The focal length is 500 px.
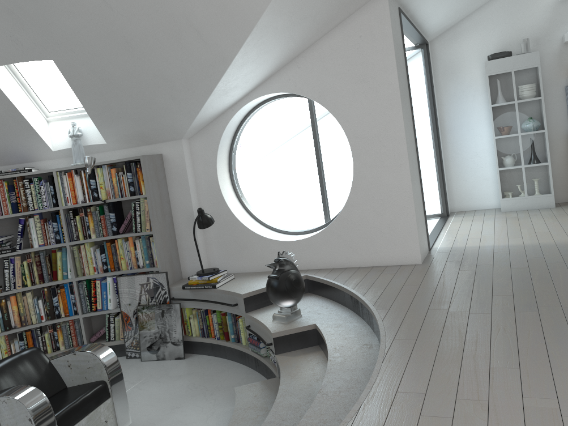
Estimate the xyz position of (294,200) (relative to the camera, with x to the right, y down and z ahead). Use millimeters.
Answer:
(518, -621, 25425)

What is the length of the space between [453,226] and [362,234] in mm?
1932

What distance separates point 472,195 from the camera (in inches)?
282

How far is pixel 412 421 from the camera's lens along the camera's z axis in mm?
2057

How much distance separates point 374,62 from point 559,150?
363 cm

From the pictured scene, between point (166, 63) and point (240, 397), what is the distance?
268cm

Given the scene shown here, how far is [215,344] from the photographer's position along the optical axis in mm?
4930

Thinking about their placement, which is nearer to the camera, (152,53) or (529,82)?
(152,53)

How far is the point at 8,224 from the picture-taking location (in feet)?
17.4

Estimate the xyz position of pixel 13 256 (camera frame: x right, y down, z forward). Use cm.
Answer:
(-281, 45, 523)

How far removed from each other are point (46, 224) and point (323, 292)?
9.66ft

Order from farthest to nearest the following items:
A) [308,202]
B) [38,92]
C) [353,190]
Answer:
1. [308,202]
2. [38,92]
3. [353,190]

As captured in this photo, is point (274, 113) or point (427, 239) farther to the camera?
point (274, 113)

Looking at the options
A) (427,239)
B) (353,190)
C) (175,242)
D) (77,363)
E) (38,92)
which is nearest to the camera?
(77,363)

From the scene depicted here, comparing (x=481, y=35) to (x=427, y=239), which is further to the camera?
(x=481, y=35)

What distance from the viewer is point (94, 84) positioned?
4466mm

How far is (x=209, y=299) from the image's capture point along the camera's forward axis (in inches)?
192

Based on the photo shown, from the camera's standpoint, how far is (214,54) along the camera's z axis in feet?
13.0

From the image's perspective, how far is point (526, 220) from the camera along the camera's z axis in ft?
19.3

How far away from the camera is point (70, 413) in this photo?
3278 millimetres

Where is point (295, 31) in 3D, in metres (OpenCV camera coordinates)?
(0.09, -1.51, 4.12)

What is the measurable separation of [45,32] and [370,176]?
2.97 metres

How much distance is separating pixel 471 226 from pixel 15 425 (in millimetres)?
4978
